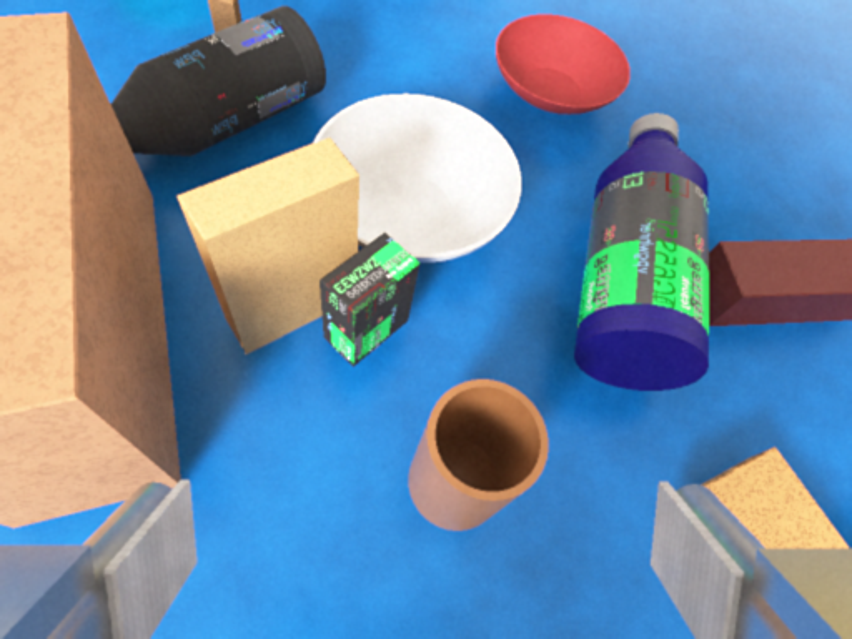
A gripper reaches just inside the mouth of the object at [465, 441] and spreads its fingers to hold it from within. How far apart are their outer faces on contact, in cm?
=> approximately 4.1 cm
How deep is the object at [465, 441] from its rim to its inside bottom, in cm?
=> approximately 7.2 cm
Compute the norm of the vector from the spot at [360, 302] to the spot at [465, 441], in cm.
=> approximately 9.2 cm
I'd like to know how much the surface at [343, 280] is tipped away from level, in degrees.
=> approximately 0 deg
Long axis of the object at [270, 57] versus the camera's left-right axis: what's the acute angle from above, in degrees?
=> approximately 43 deg
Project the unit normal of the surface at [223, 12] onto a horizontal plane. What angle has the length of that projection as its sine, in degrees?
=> approximately 90 deg
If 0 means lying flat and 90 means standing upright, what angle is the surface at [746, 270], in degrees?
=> approximately 0 deg
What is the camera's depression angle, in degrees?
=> approximately 61 deg
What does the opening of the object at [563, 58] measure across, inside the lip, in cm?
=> approximately 9.5 cm
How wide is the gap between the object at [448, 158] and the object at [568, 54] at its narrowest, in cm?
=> approximately 5.2 cm
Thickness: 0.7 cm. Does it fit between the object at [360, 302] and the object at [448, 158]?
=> no
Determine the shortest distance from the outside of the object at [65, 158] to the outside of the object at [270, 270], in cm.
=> approximately 3.1 cm
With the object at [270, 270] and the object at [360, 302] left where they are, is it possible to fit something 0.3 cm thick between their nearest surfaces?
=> yes
